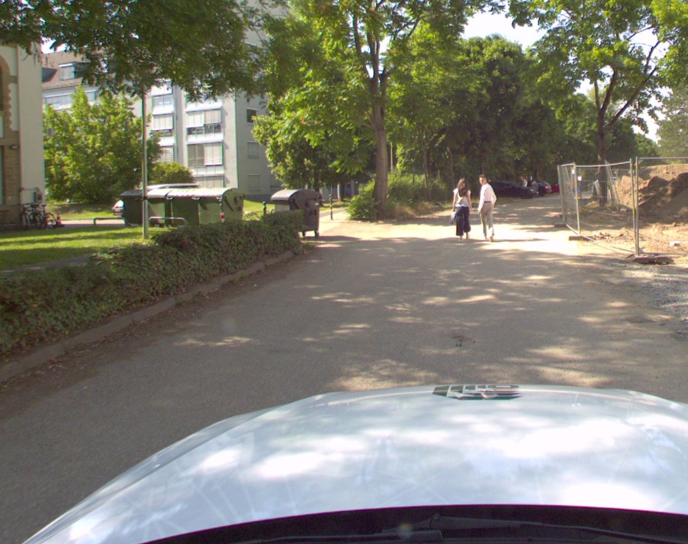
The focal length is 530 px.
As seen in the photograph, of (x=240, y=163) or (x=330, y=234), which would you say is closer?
(x=330, y=234)

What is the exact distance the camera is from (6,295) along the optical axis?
5.23 meters

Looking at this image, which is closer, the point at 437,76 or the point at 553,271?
the point at 553,271

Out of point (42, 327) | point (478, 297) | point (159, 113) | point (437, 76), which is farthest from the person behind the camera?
point (159, 113)

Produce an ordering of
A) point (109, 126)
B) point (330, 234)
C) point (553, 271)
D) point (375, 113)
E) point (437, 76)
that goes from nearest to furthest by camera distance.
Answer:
point (553, 271)
point (330, 234)
point (375, 113)
point (437, 76)
point (109, 126)

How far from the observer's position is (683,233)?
12.5 m

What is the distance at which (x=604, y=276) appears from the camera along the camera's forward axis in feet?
26.7

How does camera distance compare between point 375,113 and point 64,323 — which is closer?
point 64,323

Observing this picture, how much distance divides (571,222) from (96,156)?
118 ft

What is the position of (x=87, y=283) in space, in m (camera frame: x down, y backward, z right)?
(0.05, -6.15, -2.46)

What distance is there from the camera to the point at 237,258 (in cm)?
947

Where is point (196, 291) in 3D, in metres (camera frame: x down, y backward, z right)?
(0.21, -7.94, -1.87)

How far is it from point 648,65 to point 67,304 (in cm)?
1919

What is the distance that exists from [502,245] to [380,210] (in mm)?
9183

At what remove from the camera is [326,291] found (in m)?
8.06

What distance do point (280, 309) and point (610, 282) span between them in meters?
4.91

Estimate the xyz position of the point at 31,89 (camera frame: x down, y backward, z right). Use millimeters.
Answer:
(-7416, -23893, -12185)

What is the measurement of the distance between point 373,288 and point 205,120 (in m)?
48.0

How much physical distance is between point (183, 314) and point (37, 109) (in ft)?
69.5

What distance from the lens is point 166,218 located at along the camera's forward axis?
63.0ft

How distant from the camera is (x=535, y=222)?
18.0 m

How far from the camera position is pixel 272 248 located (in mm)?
11248

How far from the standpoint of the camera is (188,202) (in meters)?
19.2
